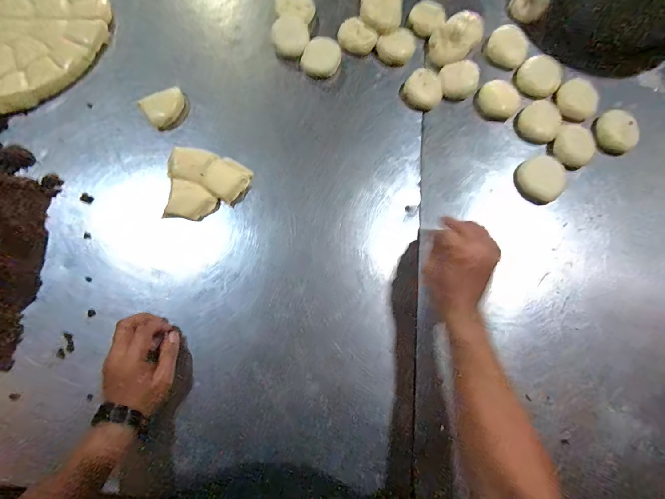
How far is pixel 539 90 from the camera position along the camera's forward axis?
0.554 meters

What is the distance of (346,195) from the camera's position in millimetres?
514

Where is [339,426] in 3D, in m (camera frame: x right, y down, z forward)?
(0.009, 0.229, 0.443)

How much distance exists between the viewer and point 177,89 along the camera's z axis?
53.1cm

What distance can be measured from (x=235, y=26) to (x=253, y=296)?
447mm

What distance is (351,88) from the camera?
548 mm

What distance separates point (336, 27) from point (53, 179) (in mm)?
495

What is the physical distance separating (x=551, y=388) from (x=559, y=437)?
0.198ft

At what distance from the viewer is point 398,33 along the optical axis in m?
0.550

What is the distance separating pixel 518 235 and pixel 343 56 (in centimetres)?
39.1

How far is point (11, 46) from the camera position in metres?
0.562

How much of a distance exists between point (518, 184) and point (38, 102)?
76.1 cm

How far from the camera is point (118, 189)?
50.8 cm

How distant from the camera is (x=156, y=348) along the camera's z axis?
43.7 centimetres

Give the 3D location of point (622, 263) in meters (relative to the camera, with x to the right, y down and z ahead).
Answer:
(0.418, 0.020, 0.493)

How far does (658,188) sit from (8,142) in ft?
3.295

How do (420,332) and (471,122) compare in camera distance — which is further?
(471,122)

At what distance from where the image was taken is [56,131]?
1.755 ft

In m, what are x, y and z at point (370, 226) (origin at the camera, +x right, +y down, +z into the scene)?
(0.056, -0.034, 0.501)

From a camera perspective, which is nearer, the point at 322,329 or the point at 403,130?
the point at 322,329

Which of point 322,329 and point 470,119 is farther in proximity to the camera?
point 470,119
